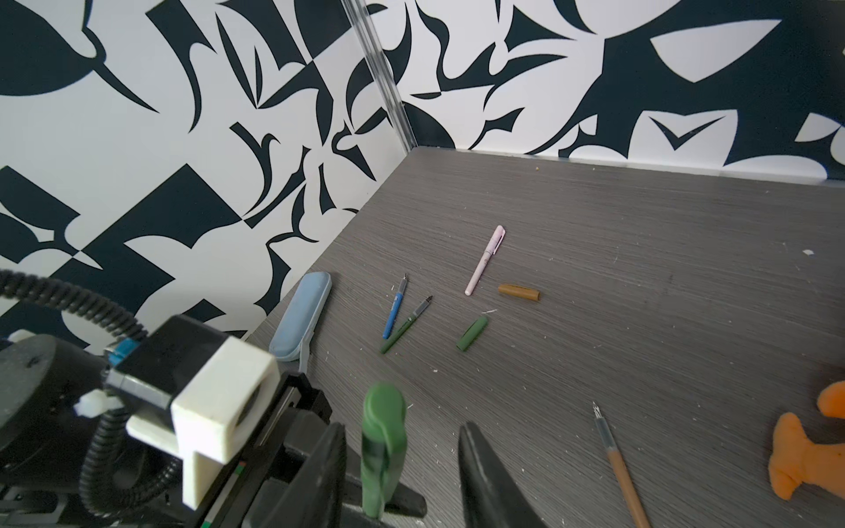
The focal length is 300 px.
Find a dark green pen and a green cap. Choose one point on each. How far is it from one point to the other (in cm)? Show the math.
Dark green pen: pixel (420, 309), depth ≈ 49.8 cm
Green cap: pixel (473, 331), depth ≈ 43.4 cm
Gap in the image plane ≈ 7.7 cm
Depth gap = 49.8 - 43.4 = 6.4 cm
Distance = √(gap in the image plane² + depth gap²) = √(7.7² + 6.4²) = 10.0 cm
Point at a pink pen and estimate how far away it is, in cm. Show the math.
Pixel: (494, 243)
Opposite edges: (466, 295), (502, 227)
Size in pixels = √((502 - 466)² + (295 - 227)²) = 77 px
True size ≈ 13.4 cm
Distance from the camera = focal length · true size / size in pixels = 300 · 13.4 / 77 = 52.2 cm
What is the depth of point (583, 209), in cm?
48.9
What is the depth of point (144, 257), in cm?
53.6
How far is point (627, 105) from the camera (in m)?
0.478
